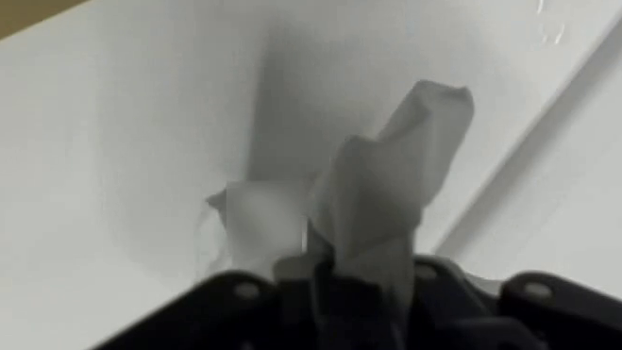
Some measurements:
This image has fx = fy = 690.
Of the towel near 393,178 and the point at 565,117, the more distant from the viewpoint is the point at 565,117.
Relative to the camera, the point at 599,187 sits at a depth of 329 mm.
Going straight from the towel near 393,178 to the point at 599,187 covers 219 mm.
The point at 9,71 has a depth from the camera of 278 mm.
